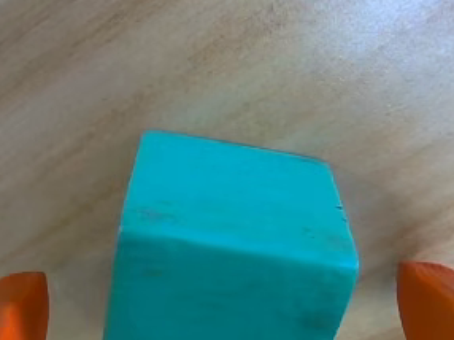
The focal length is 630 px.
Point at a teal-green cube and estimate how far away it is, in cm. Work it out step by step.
Location: (235, 266)
Endpoints: (115, 262), (349, 301)
Size in the image = sqrt((349 - 115)**2 + (301 - 262)**2) = 237 px
Real size ~ 3.9 cm
Depth = focal length * real size / size in the image = 630 * 3.9 / 237 = 10.4 cm
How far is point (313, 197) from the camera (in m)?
0.12
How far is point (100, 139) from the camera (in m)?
0.13
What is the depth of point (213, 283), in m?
0.10
